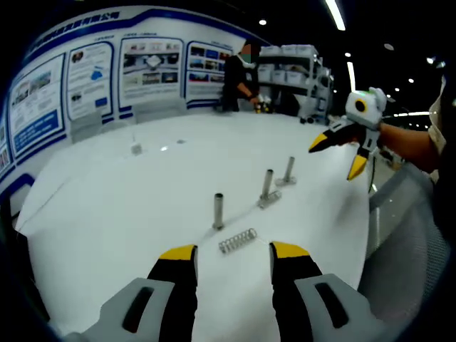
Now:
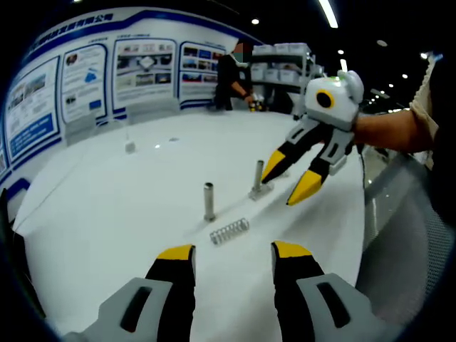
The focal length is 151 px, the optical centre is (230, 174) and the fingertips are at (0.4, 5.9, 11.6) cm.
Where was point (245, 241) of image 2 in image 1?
[252, 250]
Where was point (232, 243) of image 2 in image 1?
[240, 252]
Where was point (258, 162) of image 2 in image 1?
[267, 171]
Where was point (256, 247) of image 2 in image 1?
[262, 255]
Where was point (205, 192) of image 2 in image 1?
[215, 201]
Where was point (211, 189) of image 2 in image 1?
[221, 200]
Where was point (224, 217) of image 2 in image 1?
[233, 226]
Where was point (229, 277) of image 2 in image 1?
[235, 285]
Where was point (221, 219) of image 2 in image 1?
[230, 228]
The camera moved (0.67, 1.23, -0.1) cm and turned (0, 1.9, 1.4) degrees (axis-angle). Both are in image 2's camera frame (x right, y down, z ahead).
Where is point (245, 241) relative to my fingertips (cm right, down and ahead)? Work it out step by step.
Same point in image 1: (252, 250)
Lens distortion: small
With the camera's turn undone = (252, 250) rotated by (0, -1.9, -1.4) degrees = (249, 249)
Disparity in y = 249 − 241 = 8 px, too small to triangulate
Depth by eye ≈ 17.4 cm
Right of the camera ≈ 1.9 cm
Down from the camera ≈ 8.4 cm
Offset = (right, down, depth) − fingertips = (1.9, 8.4, 17.4) − (0.4, 5.9, 11.6) = (1.5, 2.5, 5.8) cm
Between the fingers? no
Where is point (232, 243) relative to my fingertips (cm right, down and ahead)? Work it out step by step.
Same point in image 1: (240, 252)
Lens distortion: small
With the camera's turn undone = (240, 252) rotated by (0, -1.9, -1.4) degrees = (237, 252)
Disparity in y = 252 − 243 = 9 px, too small to triangulate
Depth by eye ≈ 17.2 cm
Right of the camera ≈ 0.3 cm
Down from the camera ≈ 8.5 cm
Offset = (right, down, depth) − fingertips = (0.3, 8.5, 17.2) − (0.4, 5.9, 11.6) = (-0.1, 2.6, 5.6) cm
Between the fingers? no
